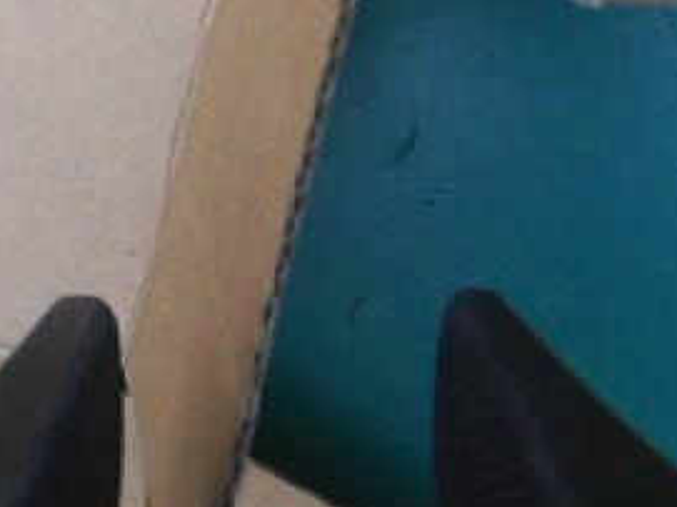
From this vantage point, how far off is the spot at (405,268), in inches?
8.5 inches

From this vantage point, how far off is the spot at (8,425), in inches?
3.7 inches

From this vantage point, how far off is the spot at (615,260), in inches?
8.3 inches

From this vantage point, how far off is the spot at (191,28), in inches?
7.9 inches

